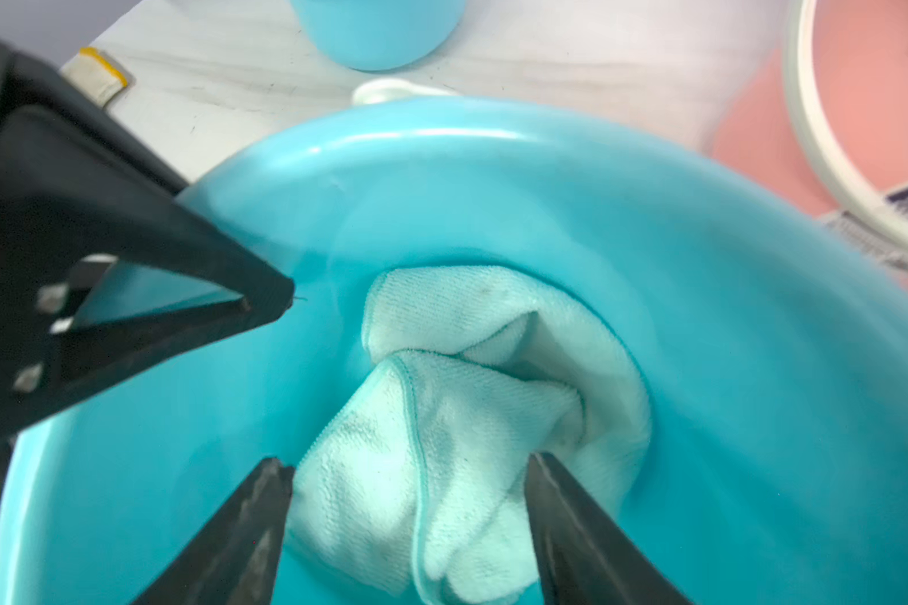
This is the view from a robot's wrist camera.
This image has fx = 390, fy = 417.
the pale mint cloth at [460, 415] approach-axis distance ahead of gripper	0.073 m
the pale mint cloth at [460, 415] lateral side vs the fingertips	right
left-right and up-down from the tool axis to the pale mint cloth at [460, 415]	right 0.027 m / down 0.059 m
